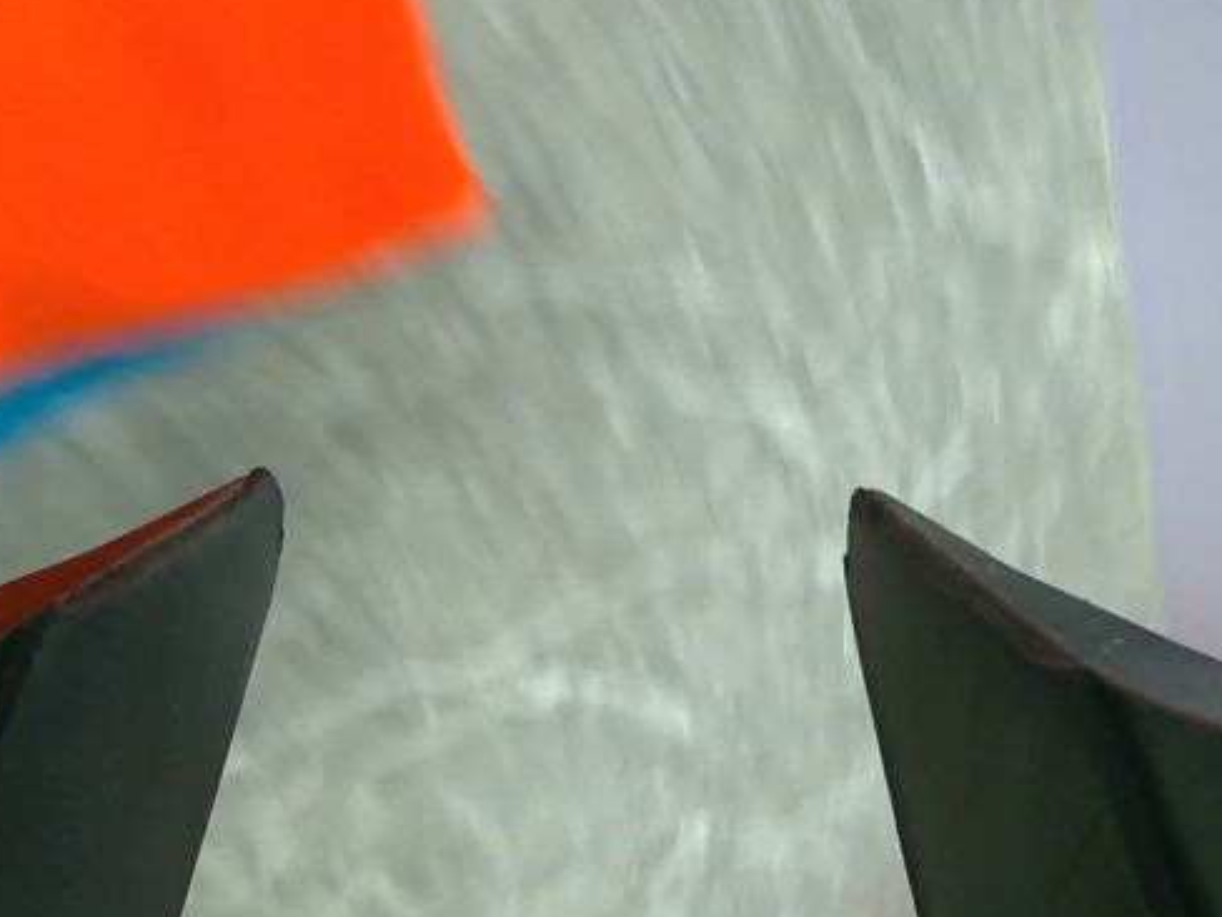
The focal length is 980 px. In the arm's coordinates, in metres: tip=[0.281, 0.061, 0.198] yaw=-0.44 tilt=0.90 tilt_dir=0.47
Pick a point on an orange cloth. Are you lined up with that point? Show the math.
Orange cloth: pixel (121, 93)
Where the gripper would land if lowered vertically: (205, 336)
Gap right in the image ≈ -0.025 m
Gap up in the image ≈ 0.068 m
Image right, in the arm's axes = (cos(yaw), sin(yaw)) = (cos(-0.44), sin(-0.44)) = (0.905, -0.426)
Image up, in the arm's axes = (-sin(yaw), cos(yaw)) = (0.426, 0.905)
Move = gap right × image right + gap up × image up = -0.025 × (0.905, -0.426) + 0.068 × (0.426, 0.905) = (0.006, 0.072) m
New position = tip + move = (0.281, 0.061) + (0.006, 0.072) = (0.287, 0.133) m
Length of the move = √(0.006² + 0.072²) = 0.072 m
Lined up (within 0.02 m)? 0.072 ≥ 0.02, so no
